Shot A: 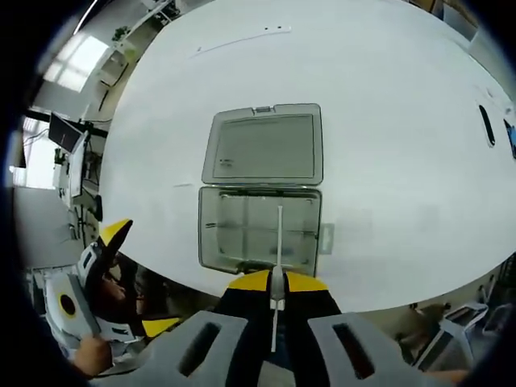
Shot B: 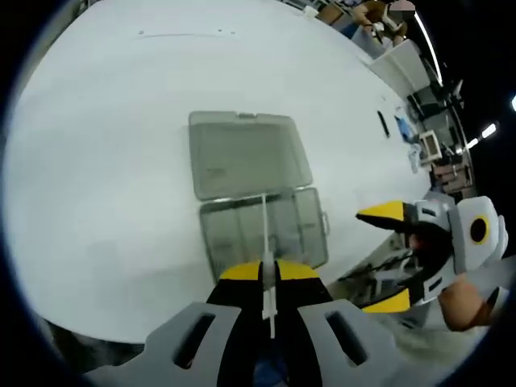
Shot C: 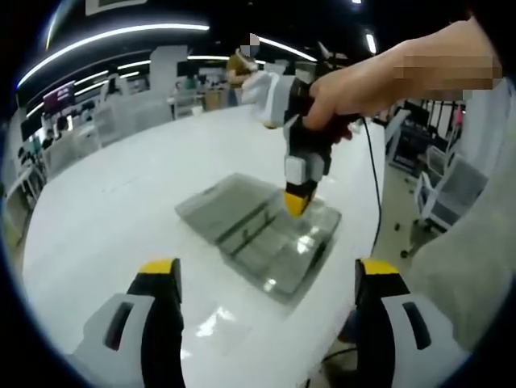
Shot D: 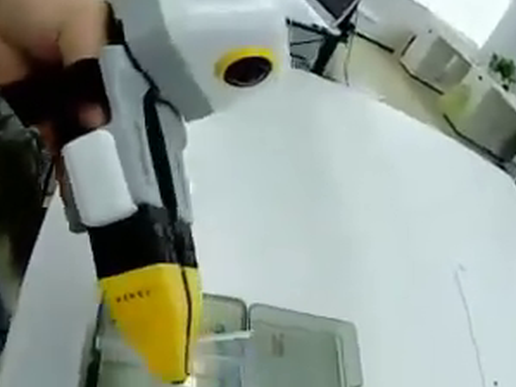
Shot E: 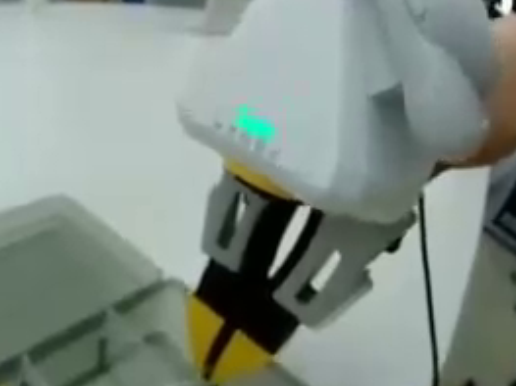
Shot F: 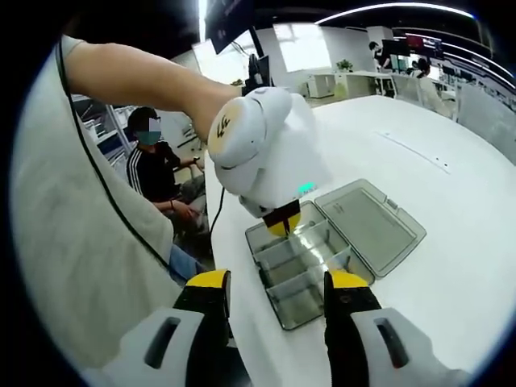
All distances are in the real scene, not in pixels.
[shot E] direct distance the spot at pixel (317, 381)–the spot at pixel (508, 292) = 251.6 cm
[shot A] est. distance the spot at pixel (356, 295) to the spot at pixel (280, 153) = 24.1 cm
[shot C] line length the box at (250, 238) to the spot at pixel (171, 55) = 530.5 cm
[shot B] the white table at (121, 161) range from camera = 16.7 cm
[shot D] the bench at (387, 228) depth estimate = 51.9 cm
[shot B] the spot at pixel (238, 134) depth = 23.6 cm
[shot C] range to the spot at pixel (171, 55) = 311.1 cm
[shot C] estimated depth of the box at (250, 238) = 26.5 cm
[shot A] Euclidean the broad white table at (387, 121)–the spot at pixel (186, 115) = 38.0 cm
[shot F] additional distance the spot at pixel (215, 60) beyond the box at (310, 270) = 291.3 cm
